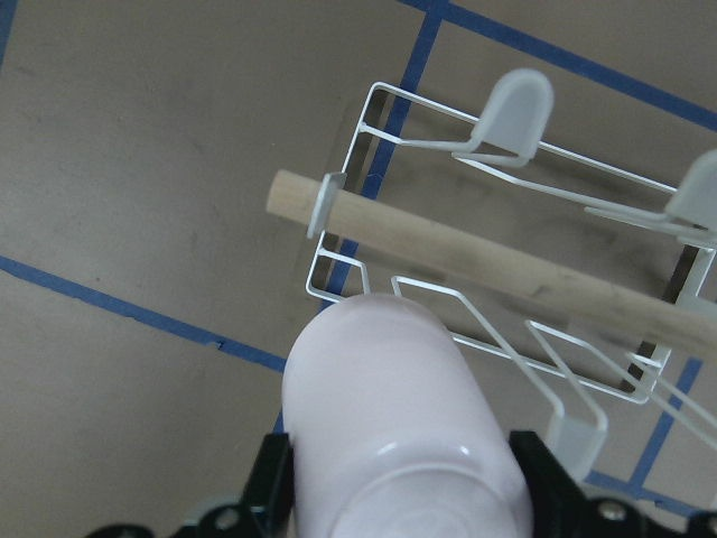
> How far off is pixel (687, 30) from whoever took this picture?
30.6 centimeters from the camera.
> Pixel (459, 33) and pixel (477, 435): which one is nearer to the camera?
Pixel (477, 435) is closer.
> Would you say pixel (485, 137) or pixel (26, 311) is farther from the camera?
Pixel (26, 311) is farther.
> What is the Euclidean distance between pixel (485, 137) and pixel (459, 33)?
They're about 17.4 centimeters apart.
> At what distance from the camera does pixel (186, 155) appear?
Looks like 32.1 centimeters.
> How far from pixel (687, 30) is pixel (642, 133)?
I'd say 6.4 centimeters.
